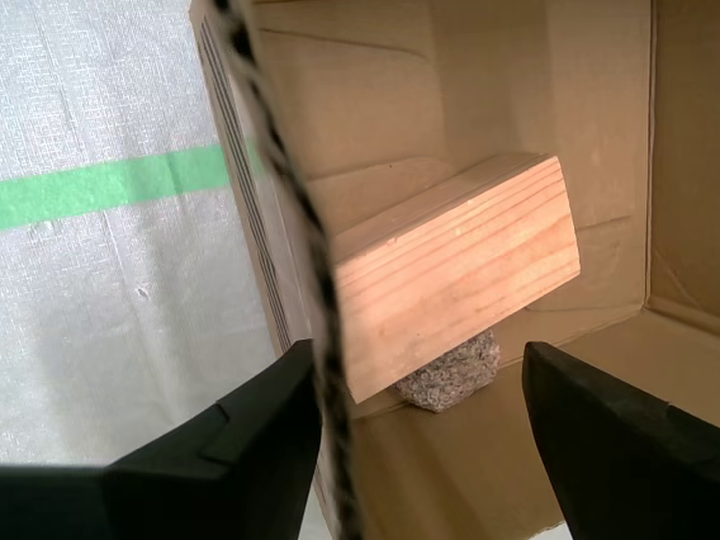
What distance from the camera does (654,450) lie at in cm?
6.1

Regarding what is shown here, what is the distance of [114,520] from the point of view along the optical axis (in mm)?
35

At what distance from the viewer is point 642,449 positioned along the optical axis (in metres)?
0.063

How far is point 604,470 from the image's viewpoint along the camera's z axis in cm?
7.2

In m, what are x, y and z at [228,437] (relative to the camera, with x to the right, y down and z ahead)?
(-0.017, 0.021, 0.063)

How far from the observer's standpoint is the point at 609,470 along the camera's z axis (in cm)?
7.1

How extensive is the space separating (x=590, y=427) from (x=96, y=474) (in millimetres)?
69

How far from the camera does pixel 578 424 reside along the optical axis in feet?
0.260

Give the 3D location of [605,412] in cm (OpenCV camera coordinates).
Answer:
(3.6, 2.1, 7.1)

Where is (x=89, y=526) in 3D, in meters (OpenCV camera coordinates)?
(-0.019, 0.018, 0.035)

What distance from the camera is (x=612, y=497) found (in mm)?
70

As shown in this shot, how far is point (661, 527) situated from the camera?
60 millimetres

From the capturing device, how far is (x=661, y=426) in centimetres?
6.5
